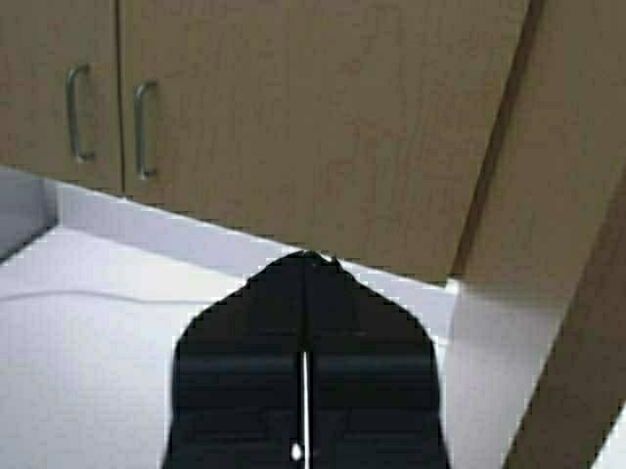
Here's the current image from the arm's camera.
### Estimate the distance between the camera and the surface at (456,168).
[1] 112.9 cm
[2] 238.0 cm
[3] 53.5 cm
[4] 501.8 cm
3

### how far is it the surface at (509,128) to the surface at (468,183)
[1] 4.1 cm
[2] 15.7 cm
[3] 8.0 cm
3

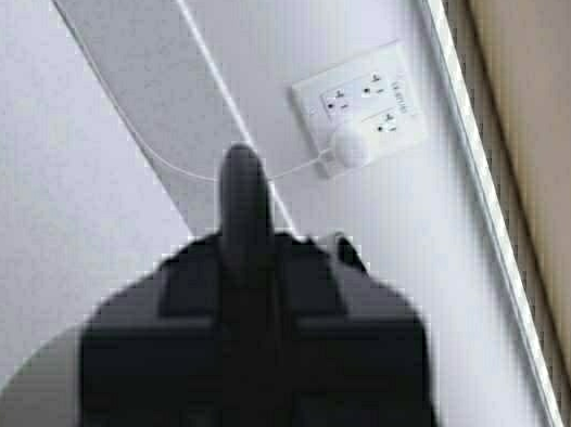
### Estimate the distance between the camera and the surface at (72,24).
[1] 14.8 cm
[2] 29.1 cm
[3] 57.5 cm
[4] 7.5 cm
3

### how far is it the surface at (72,24) to the surface at (58,245)
[1] 55.2 cm
[2] 26.2 cm
2

